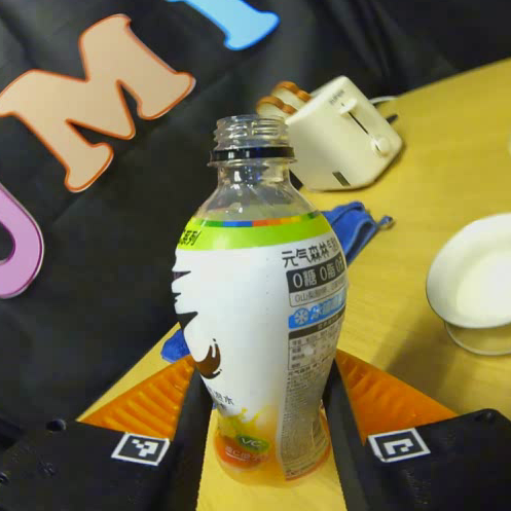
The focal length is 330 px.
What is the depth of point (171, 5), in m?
0.604
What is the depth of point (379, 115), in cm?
47.3
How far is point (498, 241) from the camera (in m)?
0.180
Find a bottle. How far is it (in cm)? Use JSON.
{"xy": [259, 286], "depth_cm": 8.0}
